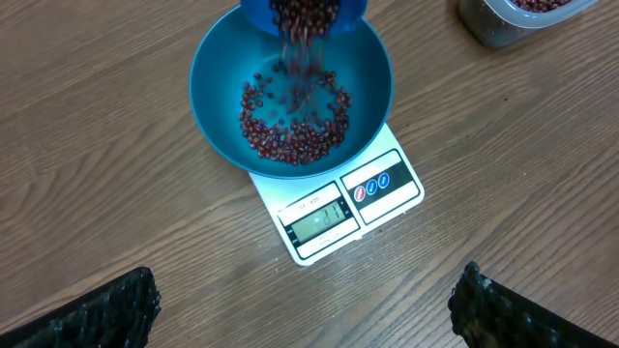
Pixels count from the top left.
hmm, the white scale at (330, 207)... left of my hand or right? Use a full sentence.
For alignment with the white scale at (330, 207), the direction of travel is right.
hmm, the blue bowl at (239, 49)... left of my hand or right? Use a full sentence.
For alignment with the blue bowl at (239, 49), the direction of travel is left.
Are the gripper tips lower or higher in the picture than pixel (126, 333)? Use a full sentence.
In the picture, the gripper tips appear higher than pixel (126, 333).
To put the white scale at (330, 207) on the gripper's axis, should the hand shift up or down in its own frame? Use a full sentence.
In the gripper's frame, the vertical direction toward the white scale at (330, 207) is down.
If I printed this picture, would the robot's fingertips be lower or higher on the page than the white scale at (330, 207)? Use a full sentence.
The robot's fingertips are lower in the picture.
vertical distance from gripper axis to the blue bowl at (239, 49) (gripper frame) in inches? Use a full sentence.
Viewed through the wrist-mounted camera, the blue bowl at (239, 49) is displaced vertically from the gripper's boresight by 1.9 inches up.
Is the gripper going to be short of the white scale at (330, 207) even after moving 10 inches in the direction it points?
No.
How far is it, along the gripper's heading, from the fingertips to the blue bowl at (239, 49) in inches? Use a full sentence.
Projected onto the approach axis, the distance from the fingertips to the blue bowl at (239, 49) comes to 10.0 inches.
